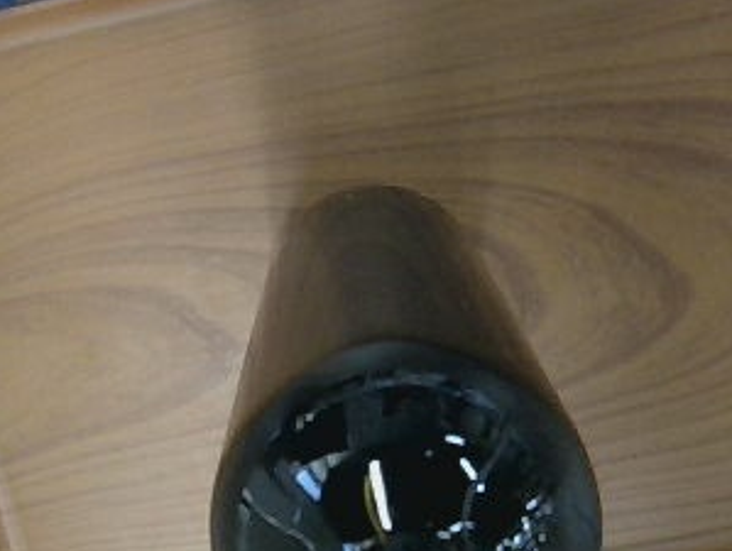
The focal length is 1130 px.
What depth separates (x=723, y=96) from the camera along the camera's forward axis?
0.354 metres

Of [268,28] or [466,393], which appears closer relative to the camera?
[466,393]

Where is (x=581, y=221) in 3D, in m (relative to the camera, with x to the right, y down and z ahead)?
(0.068, -0.017, 0.361)

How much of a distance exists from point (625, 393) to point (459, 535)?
190mm

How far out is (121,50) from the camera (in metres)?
0.361

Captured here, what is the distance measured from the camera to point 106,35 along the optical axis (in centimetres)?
36.1

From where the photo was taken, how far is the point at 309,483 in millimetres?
198

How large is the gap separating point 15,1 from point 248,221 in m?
0.100

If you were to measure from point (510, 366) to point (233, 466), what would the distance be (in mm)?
55

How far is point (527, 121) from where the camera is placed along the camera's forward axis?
1.176ft

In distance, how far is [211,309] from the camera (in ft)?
1.216

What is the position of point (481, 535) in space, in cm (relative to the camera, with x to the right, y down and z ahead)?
(2.0, 4.5, 19.2)

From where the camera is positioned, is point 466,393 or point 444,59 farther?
point 444,59

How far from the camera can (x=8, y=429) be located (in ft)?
1.245

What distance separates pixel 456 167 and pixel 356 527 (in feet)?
0.618

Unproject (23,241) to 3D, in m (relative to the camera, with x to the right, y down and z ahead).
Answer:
(-0.112, -0.011, 0.371)

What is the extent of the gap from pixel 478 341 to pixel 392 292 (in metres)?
0.033

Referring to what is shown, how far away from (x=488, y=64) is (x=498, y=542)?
19.8cm

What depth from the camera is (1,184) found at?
14.50 inches

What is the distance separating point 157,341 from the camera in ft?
1.224
